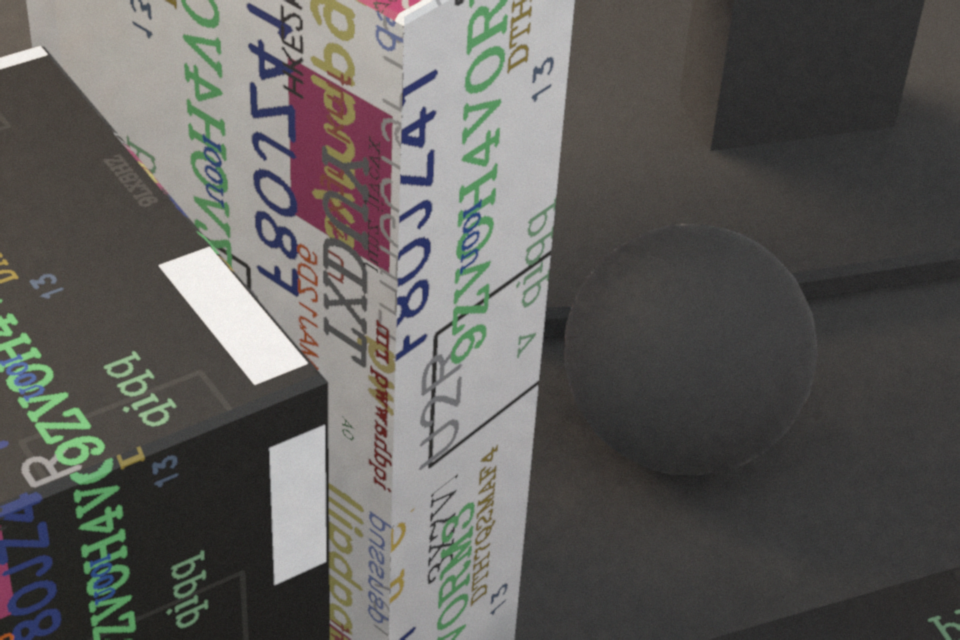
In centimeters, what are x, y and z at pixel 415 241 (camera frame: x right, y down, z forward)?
(-1.0, -1.2, 29.6)

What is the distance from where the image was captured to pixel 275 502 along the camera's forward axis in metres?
0.199

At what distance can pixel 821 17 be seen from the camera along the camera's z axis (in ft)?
1.637

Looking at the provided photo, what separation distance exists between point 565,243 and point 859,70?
0.320ft

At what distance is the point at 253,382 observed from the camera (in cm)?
19.1

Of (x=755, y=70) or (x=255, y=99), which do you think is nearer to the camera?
(x=255, y=99)

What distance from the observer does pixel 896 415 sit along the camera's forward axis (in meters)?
0.460

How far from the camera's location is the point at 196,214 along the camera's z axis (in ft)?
1.076

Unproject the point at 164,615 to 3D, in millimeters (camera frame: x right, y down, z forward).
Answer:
(-33, 31, 200)

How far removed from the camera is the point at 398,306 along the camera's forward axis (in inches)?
11.85

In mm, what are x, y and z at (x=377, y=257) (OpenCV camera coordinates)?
(-16, -10, 298)

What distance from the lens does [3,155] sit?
0.711ft

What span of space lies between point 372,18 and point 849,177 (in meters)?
0.270

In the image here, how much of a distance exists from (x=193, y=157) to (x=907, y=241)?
236 mm

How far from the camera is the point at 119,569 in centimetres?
19.2

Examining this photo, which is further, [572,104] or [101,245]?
[572,104]

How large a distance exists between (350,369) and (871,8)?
239 mm

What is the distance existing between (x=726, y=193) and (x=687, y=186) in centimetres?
1.0

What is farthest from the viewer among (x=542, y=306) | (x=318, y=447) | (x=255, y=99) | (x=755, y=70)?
(x=755, y=70)

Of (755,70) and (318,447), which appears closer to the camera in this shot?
(318,447)

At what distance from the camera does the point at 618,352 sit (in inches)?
16.14

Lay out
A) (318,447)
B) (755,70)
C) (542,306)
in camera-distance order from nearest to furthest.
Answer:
(318,447), (542,306), (755,70)
